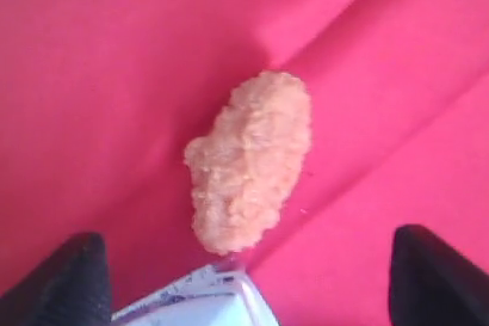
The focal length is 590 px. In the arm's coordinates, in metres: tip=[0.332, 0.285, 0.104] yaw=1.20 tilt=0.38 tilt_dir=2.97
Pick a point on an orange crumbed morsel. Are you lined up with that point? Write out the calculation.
Orange crumbed morsel: at (251, 163)
Where the gripper would land: (260, 203)
Error right in the picture ≈ -0.004 m
Error up in the picture ≈ 0.016 m
Picture right, in the arm's axes = (cos(yaw), sin(yaw)) = (cos(1.20), sin(1.20)) = (0.362, 0.932)
Picture up, in the arm's axes = (-sin(yaw), cos(yaw)) = (-0.932, 0.362)
Move = error right × picture right + error up × picture up = -0.004 × (0.362, 0.932) + 0.016 × (-0.932, 0.362) = (-0.016, 0.002) m
New position = tip + move = (0.332, 0.285) + (-0.016, 0.002) = (0.316, 0.287) m
Length of the move = √((-0.016)² + 0.002²) = 0.016 m
Lined up (within 0.02 m)? 0.016 < 0.02, so yes
